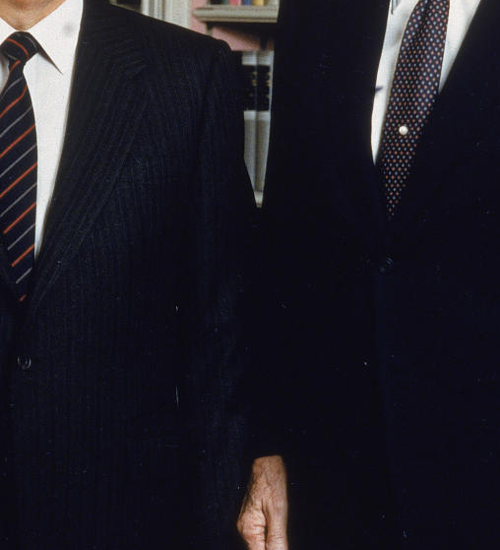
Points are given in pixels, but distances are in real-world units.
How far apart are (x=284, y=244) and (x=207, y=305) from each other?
0.15 meters

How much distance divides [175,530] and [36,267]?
41 cm

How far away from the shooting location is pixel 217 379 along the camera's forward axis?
66.4 inches

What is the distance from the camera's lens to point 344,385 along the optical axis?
5.49ft

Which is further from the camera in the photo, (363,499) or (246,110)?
(246,110)

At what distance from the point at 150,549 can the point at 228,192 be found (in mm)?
476

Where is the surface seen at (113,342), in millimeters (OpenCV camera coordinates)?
(-173, 86, 1620)

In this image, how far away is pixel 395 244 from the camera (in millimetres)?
1595

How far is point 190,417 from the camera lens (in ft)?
5.56

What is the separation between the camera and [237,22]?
2927mm

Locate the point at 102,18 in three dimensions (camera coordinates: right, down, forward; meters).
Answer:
(-0.20, -0.35, 1.73)

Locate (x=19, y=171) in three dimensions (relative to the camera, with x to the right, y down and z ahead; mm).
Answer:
(-294, -131, 1615)

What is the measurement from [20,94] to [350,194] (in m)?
0.45

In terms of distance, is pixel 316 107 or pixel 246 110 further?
pixel 246 110

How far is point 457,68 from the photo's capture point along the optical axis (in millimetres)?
1585

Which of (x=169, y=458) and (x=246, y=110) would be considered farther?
(x=246, y=110)

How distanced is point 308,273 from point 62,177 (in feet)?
1.15

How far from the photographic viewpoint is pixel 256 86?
2832mm

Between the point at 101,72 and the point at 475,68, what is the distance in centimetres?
48

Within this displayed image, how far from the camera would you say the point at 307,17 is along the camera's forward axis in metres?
1.78

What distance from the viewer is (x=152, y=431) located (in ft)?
5.44
